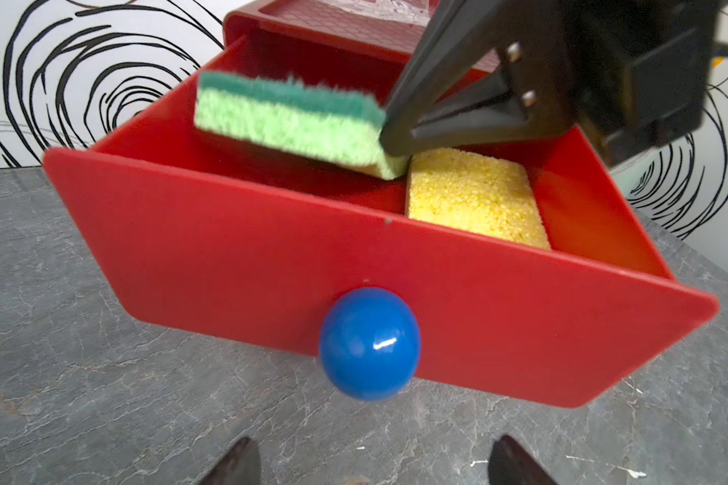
### If the gripper pulled the yellow sponge at pixel (470,192) sideways toward itself, which way would the yellow sponge at pixel (470,192) slide, right or left, from the camera's view?
left

### If the arm on the image's right takes whichever of the two is further right, which does it take, the yellow sponge at pixel (470,192) or the bright green sponge at pixel (320,123)?
the yellow sponge

### If the yellow sponge at pixel (470,192) were perfectly sharp in this shot, would any blur on the blue knob come from it being behind the focus or in front of the focus?
in front of the focus

### If a cord tied at the lens exactly reached the yellow sponge at pixel (470,192), would it be too short for the blue knob?
no

